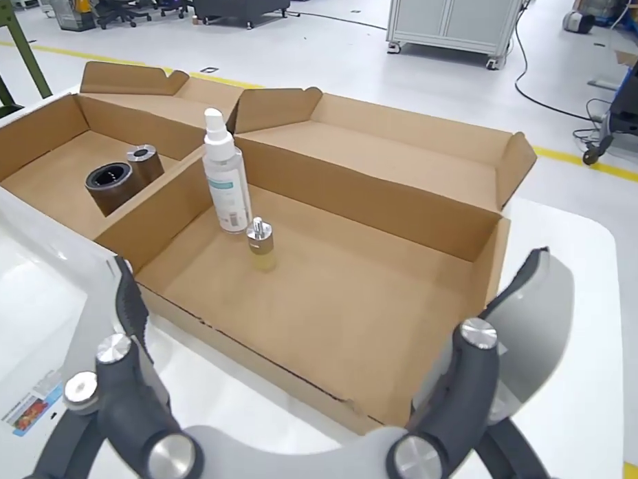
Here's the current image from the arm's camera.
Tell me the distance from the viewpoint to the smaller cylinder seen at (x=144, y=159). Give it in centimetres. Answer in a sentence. From the lens, the smaller cylinder seen at (x=144, y=159) is about 36.9cm away.
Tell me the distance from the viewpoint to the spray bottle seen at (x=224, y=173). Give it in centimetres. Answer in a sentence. From the lens, the spray bottle seen at (x=224, y=173) is about 32.4cm away.
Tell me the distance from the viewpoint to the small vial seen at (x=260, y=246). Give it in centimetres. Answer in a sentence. From the lens, the small vial seen at (x=260, y=246) is about 32.7cm away.
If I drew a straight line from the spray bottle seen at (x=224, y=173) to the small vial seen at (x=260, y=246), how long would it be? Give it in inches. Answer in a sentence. The real-world distance between the spray bottle seen at (x=224, y=173) and the small vial seen at (x=260, y=246) is approximately 3.1in.
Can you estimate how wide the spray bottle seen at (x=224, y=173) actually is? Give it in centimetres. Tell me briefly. Edge to edge, the spray bottle seen at (x=224, y=173) spans 3.9cm.
